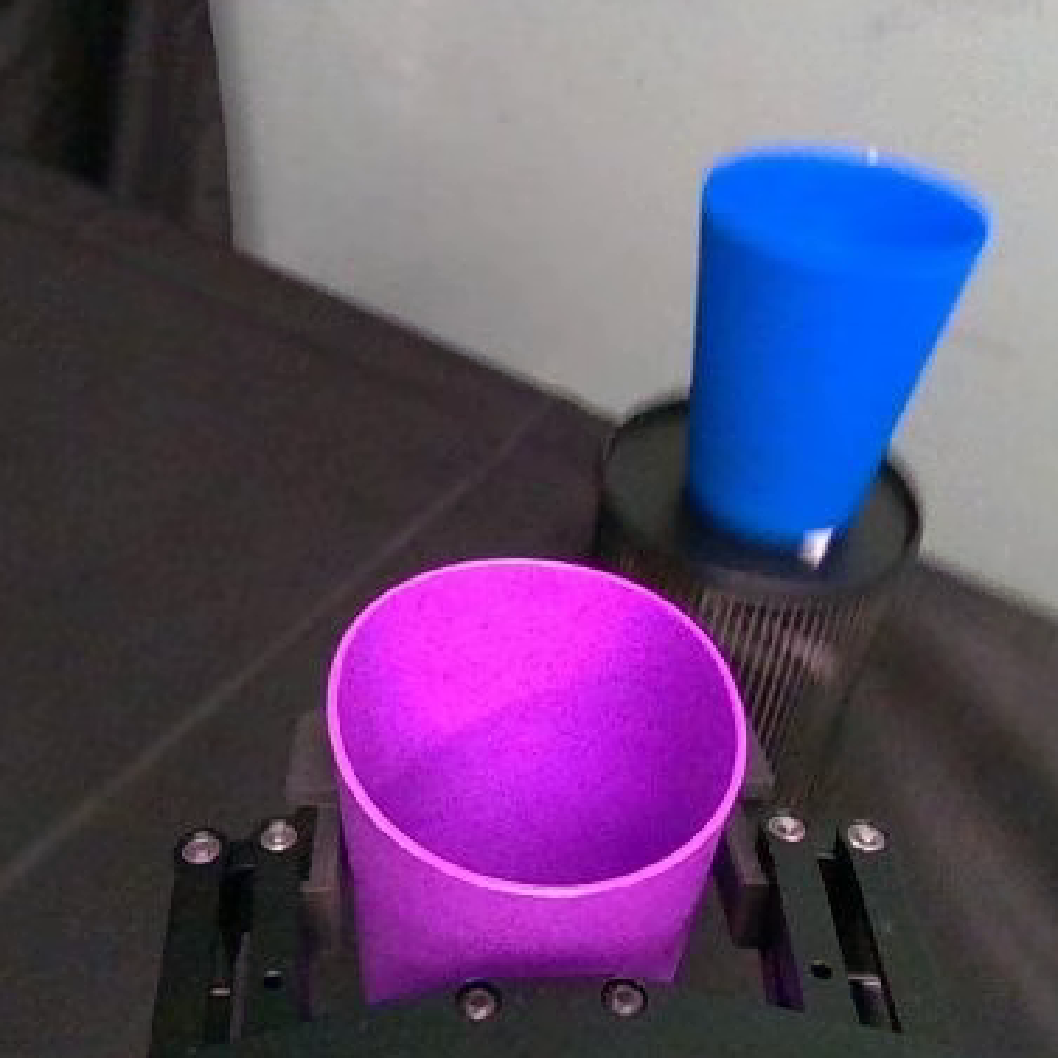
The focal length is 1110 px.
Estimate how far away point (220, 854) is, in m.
0.14
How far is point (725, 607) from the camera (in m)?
0.27
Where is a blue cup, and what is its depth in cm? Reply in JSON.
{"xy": [784, 363], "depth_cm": 24.3}
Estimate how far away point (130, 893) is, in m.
0.29
